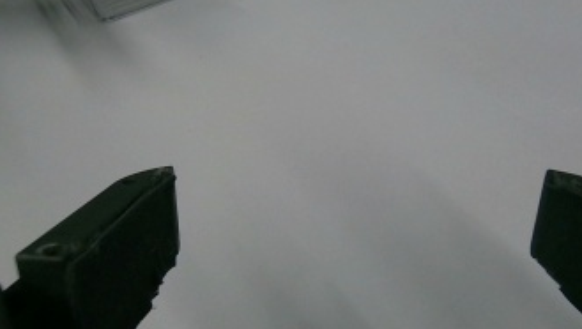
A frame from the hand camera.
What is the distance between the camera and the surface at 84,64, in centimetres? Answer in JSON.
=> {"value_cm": 28.9}
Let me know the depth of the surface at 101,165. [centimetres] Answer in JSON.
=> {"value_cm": 22.2}
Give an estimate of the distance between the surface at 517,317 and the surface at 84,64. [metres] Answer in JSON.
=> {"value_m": 0.310}
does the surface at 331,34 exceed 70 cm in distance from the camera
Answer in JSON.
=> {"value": false}
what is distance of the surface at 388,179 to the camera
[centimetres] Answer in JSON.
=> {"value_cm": 19.5}
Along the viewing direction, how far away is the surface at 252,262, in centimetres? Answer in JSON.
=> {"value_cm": 17.4}
